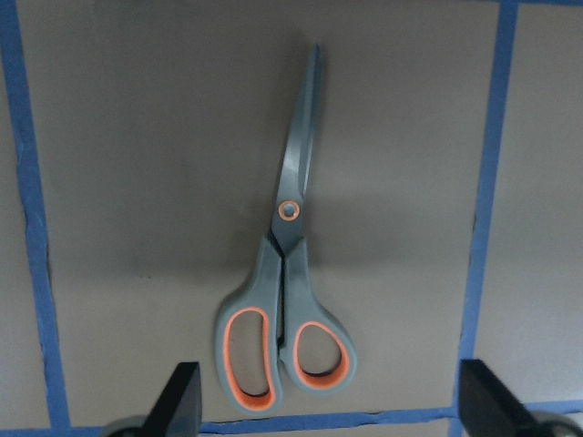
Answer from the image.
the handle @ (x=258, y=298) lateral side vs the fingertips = left
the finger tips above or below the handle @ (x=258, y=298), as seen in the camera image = below
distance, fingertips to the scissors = 7.0 cm
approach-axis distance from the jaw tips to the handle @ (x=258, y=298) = 6.2 cm
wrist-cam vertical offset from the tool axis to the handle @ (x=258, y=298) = up 1.0 cm
